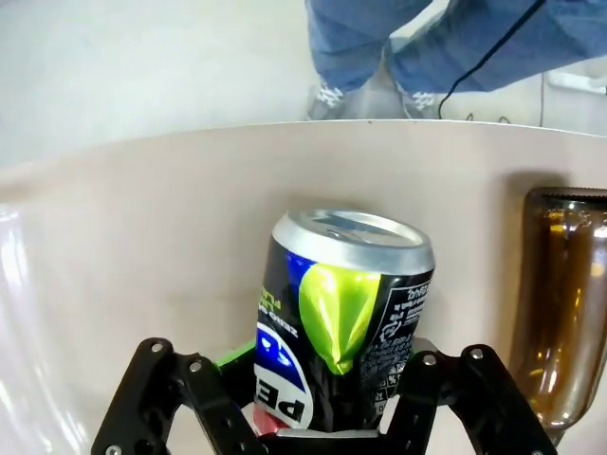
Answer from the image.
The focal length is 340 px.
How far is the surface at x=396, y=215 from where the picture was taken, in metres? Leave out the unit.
0.143

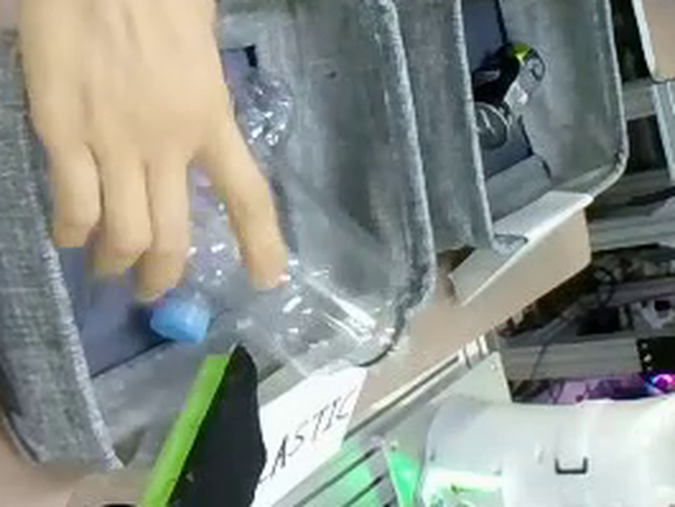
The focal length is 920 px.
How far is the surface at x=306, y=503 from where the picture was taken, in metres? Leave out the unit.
0.830

